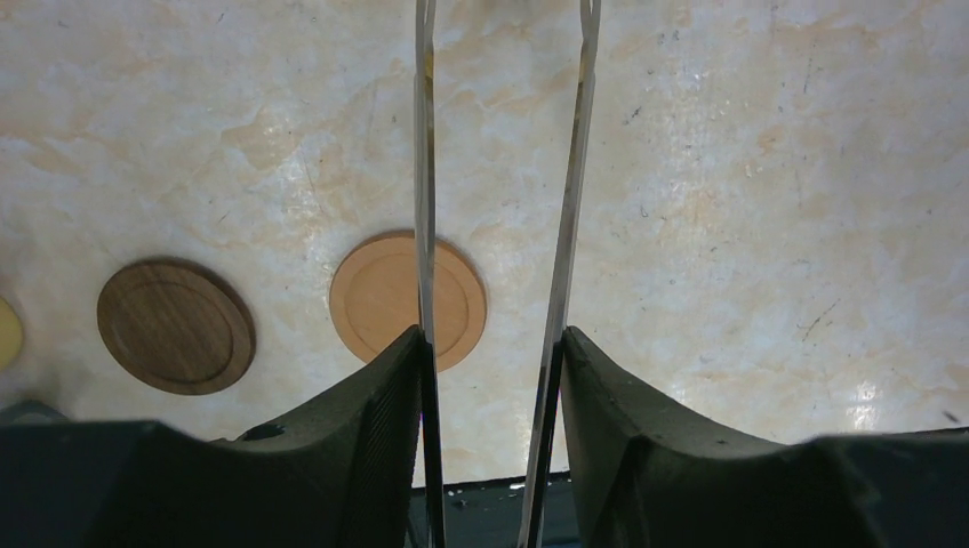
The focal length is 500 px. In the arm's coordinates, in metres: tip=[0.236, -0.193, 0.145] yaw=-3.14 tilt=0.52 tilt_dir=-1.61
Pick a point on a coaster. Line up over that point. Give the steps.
Coaster: at (176, 328)
Where the gripper would land: (486, 227)
Error right in the picture ≈ -0.182 m
Error up in the picture ≈ -0.061 m
Picture right, in the arm's axes = (cos(yaw), sin(yaw)) = (cos(-3.14), sin(-3.14)) = (-1.000, -0.002)
Picture up, in the arm's axes = (-sin(yaw), cos(yaw)) = (0.002, -1.000)
Move = error right × picture right + error up × picture up = -0.182 × (-1.000, -0.002) + (-0.061) × (0.002, -1.000) = (0.182, 0.061) m
Target = tip + move = (0.236, -0.193) + (0.182, 0.061) = (0.418, -0.132) m
Distance to move = √(0.182² + 0.061²) = 0.192 m
Lined up to begin with (within 0.02 m)? 0.192 ≥ 0.02, so no
